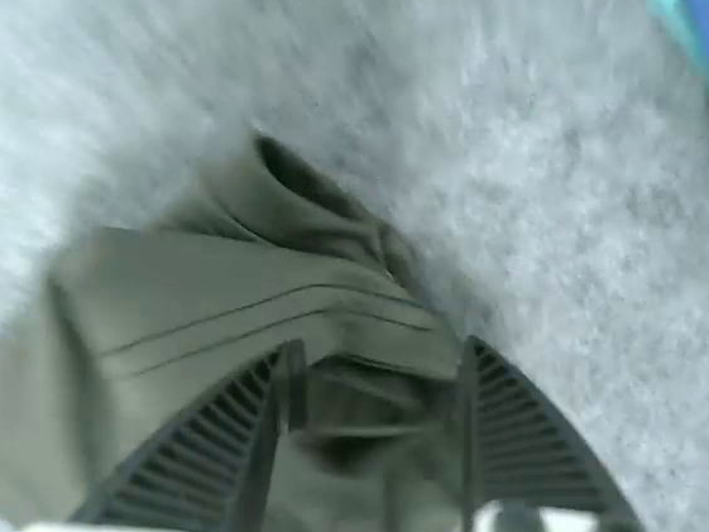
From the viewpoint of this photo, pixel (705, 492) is 19 cm away.
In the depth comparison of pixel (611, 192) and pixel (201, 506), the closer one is pixel (201, 506).
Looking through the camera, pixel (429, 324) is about 16 cm away.
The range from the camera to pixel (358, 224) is 16 cm.
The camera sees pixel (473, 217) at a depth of 17 cm.
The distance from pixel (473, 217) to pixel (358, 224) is 4 cm.
